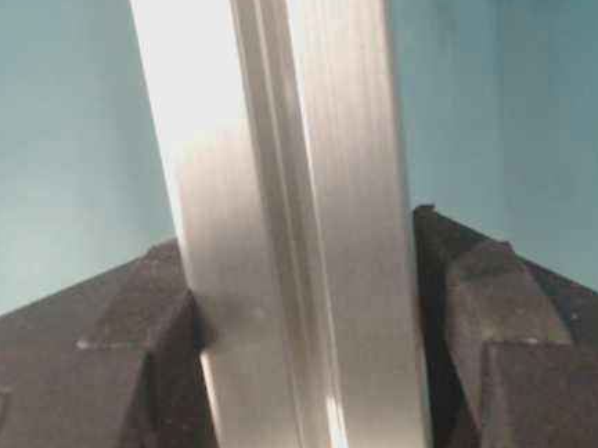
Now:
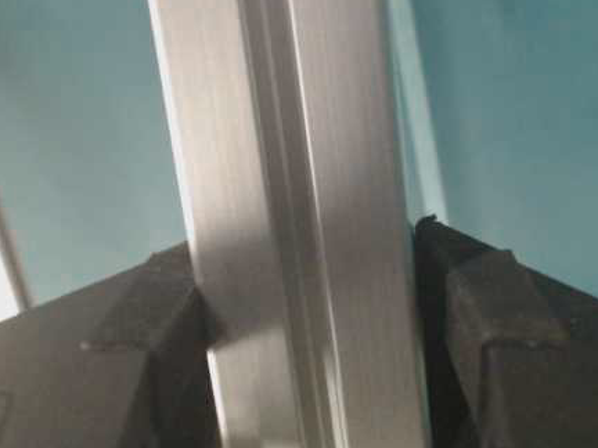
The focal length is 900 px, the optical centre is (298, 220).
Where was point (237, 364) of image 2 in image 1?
moved
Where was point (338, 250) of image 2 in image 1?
moved
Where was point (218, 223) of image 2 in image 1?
moved
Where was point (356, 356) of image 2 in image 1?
moved
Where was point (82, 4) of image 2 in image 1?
out of view
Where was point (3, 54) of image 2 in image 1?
out of view
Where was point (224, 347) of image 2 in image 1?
moved
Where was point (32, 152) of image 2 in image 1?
out of view
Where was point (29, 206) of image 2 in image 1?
out of view
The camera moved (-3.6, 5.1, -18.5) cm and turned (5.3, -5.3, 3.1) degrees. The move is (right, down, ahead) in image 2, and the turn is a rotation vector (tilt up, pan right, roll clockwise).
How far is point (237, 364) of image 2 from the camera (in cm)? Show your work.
In image 1: it moved, so can't triangulate
Depth by eye ≈ 12.5 cm
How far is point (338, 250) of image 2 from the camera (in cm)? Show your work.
In image 1: it moved, so can't triangulate
Depth by eye ≈ 12.1 cm
